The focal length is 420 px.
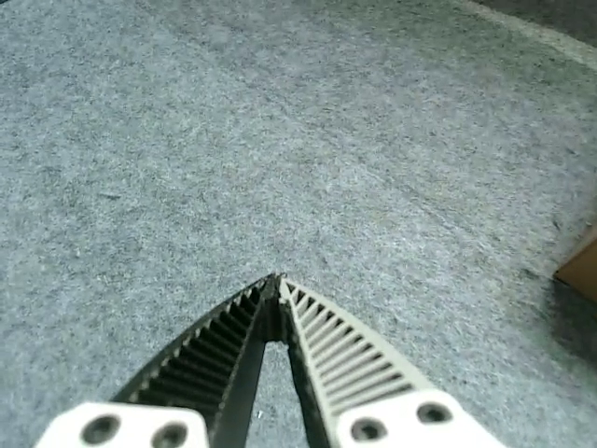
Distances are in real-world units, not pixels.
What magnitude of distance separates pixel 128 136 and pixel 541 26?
0.307m

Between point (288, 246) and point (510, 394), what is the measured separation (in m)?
0.118

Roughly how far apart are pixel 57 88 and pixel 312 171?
0.592ft

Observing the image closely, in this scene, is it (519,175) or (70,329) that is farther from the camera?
(519,175)

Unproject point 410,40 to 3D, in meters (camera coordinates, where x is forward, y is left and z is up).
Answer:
(0.306, -0.082, 0.133)

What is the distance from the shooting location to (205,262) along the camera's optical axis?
212 millimetres

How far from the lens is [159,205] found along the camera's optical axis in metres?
0.230

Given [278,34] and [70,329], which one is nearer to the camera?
[70,329]

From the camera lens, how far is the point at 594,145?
0.832 feet

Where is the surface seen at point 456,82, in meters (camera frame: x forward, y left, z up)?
(0.283, -0.106, 0.094)

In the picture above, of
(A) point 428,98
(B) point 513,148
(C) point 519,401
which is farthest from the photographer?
(A) point 428,98

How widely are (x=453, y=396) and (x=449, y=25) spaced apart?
264mm

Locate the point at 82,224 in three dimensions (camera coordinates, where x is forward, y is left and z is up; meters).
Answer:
(0.223, 0.114, 0.000)

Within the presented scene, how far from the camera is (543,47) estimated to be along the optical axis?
30.3 cm

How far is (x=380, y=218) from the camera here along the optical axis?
22.5 centimetres

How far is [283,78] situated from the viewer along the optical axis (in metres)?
0.284

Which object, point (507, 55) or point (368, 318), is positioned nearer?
point (368, 318)

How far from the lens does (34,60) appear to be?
0.293 metres

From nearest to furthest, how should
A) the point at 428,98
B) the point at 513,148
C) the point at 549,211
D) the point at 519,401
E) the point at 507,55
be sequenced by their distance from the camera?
1. the point at 519,401
2. the point at 549,211
3. the point at 513,148
4. the point at 428,98
5. the point at 507,55

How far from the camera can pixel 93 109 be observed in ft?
0.879

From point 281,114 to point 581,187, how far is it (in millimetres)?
179

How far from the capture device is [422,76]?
286 mm

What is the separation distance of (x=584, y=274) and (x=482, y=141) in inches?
3.86
